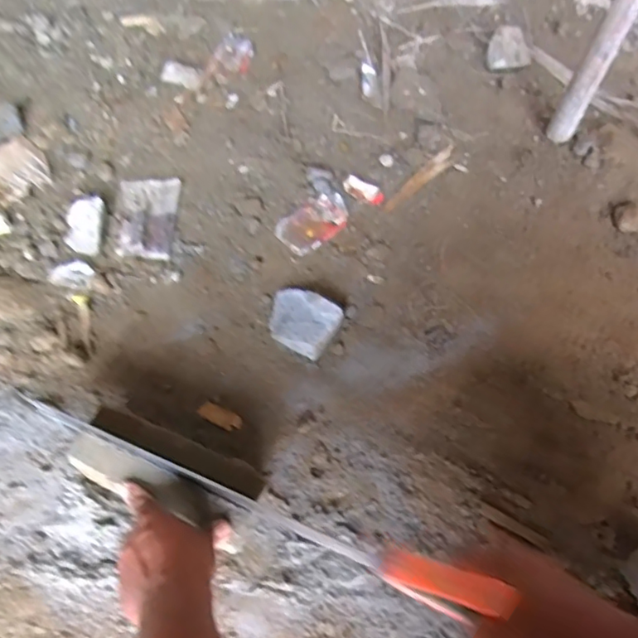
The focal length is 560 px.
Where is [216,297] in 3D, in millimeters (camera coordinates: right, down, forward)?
(-143, -30, 782)

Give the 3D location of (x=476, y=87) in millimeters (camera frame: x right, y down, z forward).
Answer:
(281, -415, 1001)

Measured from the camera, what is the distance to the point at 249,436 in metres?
0.676

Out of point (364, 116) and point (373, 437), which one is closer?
point (373, 437)

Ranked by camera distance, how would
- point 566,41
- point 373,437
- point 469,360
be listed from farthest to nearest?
point 566,41
point 469,360
point 373,437

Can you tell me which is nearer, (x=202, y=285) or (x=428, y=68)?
(x=202, y=285)

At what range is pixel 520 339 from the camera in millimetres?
784

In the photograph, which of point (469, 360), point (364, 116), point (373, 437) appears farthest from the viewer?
point (364, 116)

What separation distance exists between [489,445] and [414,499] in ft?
0.401

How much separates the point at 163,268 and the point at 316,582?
0.465 meters

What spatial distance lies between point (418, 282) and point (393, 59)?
0.480m

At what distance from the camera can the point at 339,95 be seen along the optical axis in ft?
3.269

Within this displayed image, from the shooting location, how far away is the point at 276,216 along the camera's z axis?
2.849 ft

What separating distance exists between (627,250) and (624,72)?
1.397ft

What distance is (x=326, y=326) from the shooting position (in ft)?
2.398

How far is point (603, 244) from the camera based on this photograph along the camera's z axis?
0.859 metres

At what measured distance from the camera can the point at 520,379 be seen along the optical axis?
0.754m

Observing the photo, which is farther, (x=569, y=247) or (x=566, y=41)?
(x=566, y=41)

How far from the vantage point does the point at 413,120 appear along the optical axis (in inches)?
38.01

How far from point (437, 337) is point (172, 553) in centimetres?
46.2

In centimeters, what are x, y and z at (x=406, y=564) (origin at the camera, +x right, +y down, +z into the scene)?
(6.8, 19.2, 43.8)

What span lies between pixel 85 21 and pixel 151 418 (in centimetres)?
85.8

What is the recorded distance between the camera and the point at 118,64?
1.014 m
